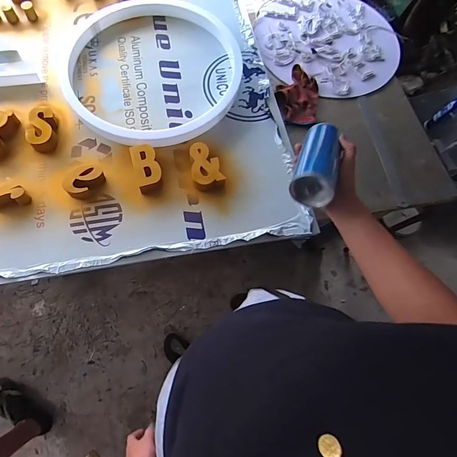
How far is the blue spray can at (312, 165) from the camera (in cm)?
53.7
